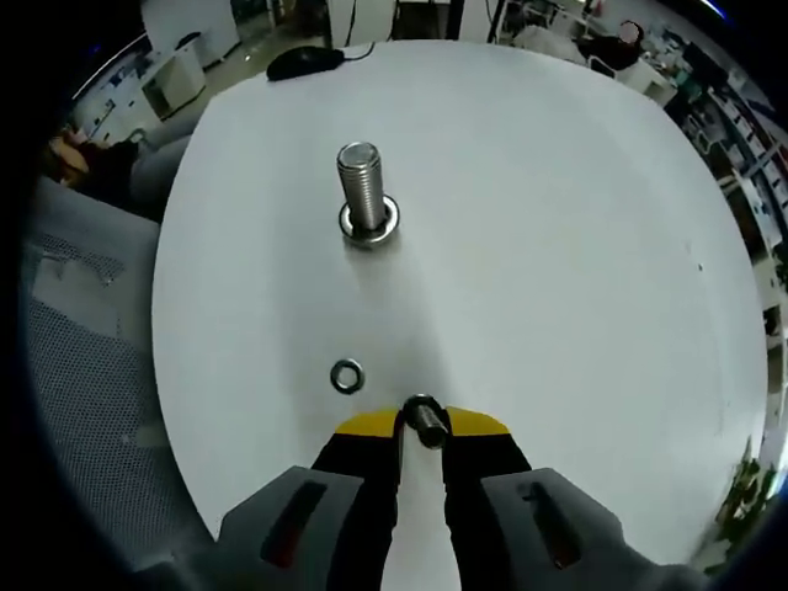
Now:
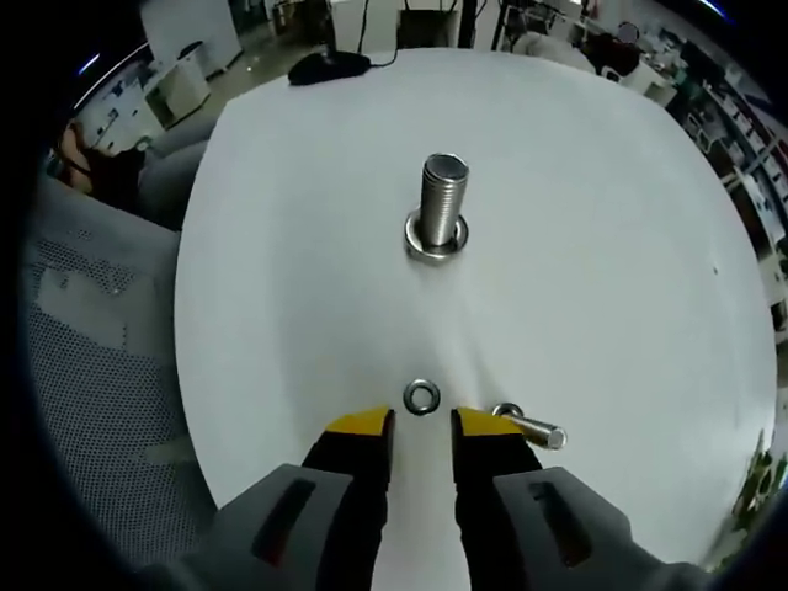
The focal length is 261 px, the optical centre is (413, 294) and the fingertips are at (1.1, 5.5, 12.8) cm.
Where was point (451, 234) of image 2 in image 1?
[380, 219]
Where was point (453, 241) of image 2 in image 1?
[383, 226]
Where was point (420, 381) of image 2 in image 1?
[346, 360]
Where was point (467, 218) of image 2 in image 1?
[399, 203]
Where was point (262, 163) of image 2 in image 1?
[235, 158]
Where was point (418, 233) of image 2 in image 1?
[350, 220]
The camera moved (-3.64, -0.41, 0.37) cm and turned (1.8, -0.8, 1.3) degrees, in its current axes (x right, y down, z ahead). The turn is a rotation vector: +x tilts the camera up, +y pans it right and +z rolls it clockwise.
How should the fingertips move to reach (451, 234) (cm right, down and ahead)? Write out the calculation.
In image 1: (380, 219)
Lens distortion: small
With the camera's turn undone = (380, 219) rotated by (-1.8, 0.8, -1.3) degrees = (382, 229)
Shift in x = 382 - 451 = -69 px
Pixels from centre = 382 - 413 = -31 px
Depth = (focal length * move right - pixels from centre * move ahead) / shift = (261 * (-3.64) - (-31) * 0.37) / (-69) = (-950.04 - (-11.47)) / (-69) = -938.57 / (-69) = 13.6 cm
Right of the camera = (x - centre x) * depth / focal length = (451 - 413) * 13.6 / 261 = 2.0 cm
Down from the camera = (y - centre y) * depth / focal length = (234 - 294) * 13.6 / 261 = -3.1 cm
From the fingertips = (right, down, depth) - fingertips = (2.0, -3.1, 13.6) - (1.1, 5.5, 12.8) = (0.9, -8.6, 0.8) cm
Between the fingers? no
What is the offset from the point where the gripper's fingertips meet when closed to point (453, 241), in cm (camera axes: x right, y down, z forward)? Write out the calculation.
In image 1: (383, 226)
Lens distortion: small
With the camera's turn undone = (383, 226) rotated by (-1.8, 0.8, -1.3) degrees = (385, 235)
Shift in x = 385 - 453 = -68 px
Pixels from centre = 385 - 413 = -28 px
Depth = (focal length * move right - pixels from centre * move ahead) / shift = (261 * (-3.64) - (-28) * 0.37) / (-68) = (-950.04 - (-10.36)) / (-68) = -939.68 / (-68) = 13.8 cm
Right of the camera = (x - centre x) * depth / focal length = (453 - 413) * 13.8 / 261 = 2.1 cm
Down from the camera = (y - centre y) * depth / focal length = (241 - 294) * 13.8 / 261 = -2.8 cm
From the fingertips = (right, down, depth) - fingertips = (2.1, -2.8, 13.8) - (1.1, 5.5, 12.8) = (1.0, -8.3, 1.0) cm
Between the fingers? no
